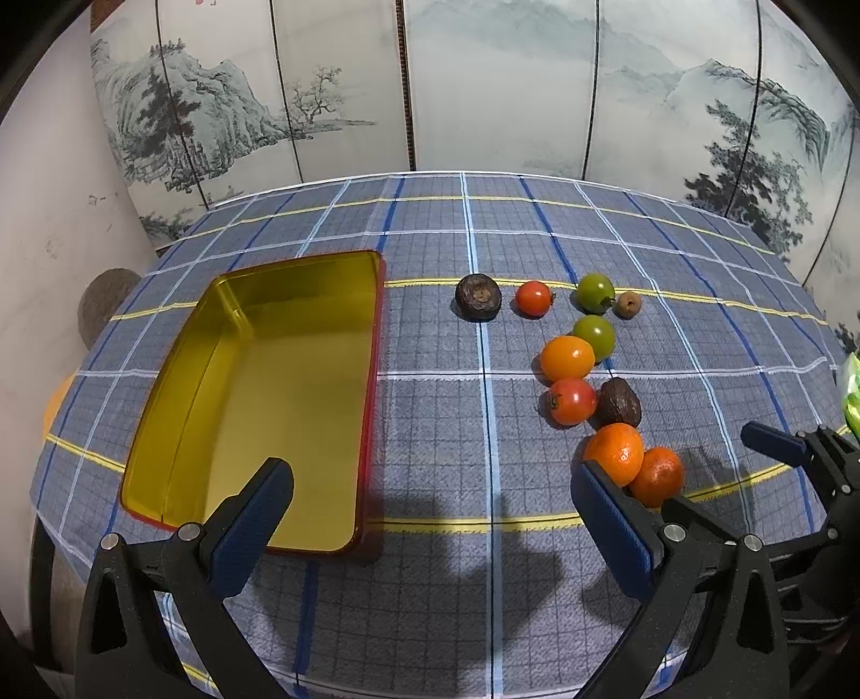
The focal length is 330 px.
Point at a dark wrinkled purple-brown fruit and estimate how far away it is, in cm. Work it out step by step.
Location: (479, 297)
Edge pixels: (478, 273), (478, 320)
Size in the image = 320 - 273 = 47 px
Actual size ≈ 4.0 cm
Depth = focal length * actual size / size in the image = 330 * 4.0 / 47 = 28.1 cm
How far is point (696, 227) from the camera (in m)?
0.42
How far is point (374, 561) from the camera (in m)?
0.16
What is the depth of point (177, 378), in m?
0.21
